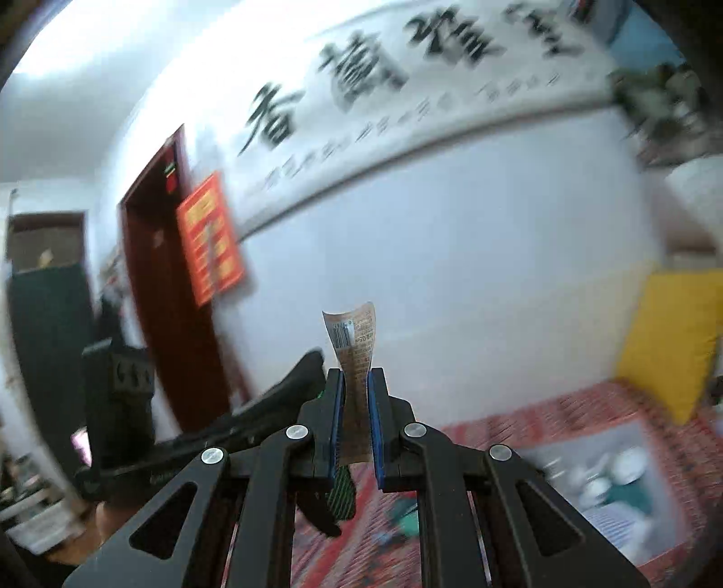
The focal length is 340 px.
### How far is the surface at <245, 464> to the surface at <182, 371>? Answer in a sentence.
I'd say 175.4 cm.

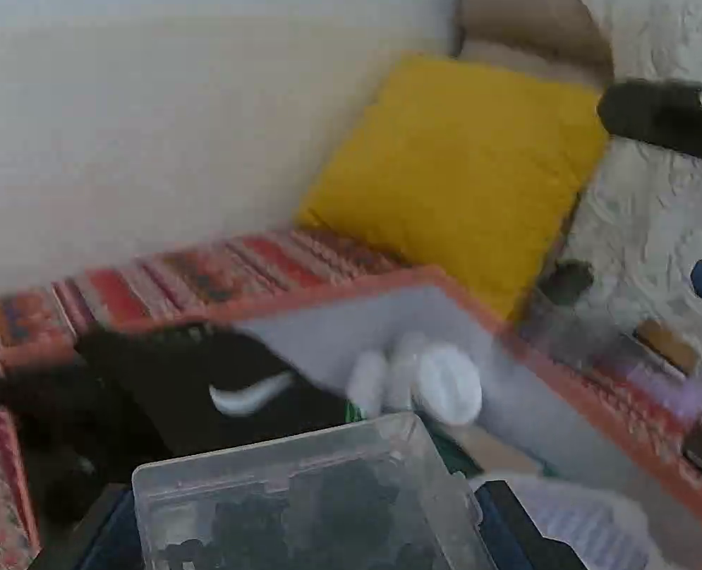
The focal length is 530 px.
### How far is the surface at <508, 214> to the surface at <542, 251>? Answer in a sentence.
I'd say 6.8 cm.

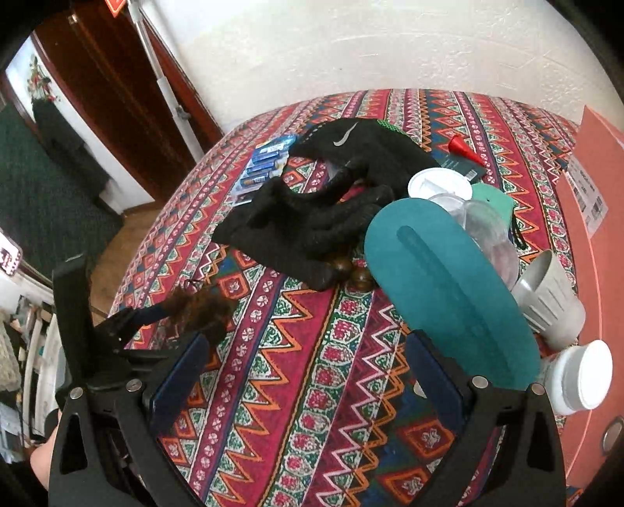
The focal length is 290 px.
### How far is the surface at <324, 75> to the surface at <401, 479>? Answer in a sentence.
I'd say 76.9 cm.

